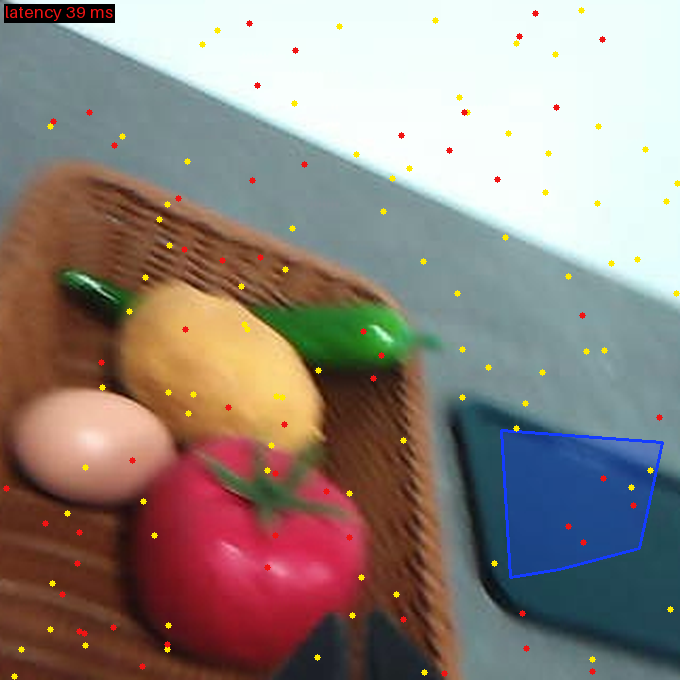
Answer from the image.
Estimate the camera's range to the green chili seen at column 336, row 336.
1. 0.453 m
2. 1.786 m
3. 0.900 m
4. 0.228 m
1
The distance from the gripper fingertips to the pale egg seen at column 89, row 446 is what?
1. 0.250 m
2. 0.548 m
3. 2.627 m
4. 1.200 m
1
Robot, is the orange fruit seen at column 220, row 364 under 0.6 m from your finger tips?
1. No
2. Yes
2
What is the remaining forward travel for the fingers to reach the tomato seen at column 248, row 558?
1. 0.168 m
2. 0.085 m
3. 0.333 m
1
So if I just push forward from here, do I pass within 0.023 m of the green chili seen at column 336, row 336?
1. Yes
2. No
2
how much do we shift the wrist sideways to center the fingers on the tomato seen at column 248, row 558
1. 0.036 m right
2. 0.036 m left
2
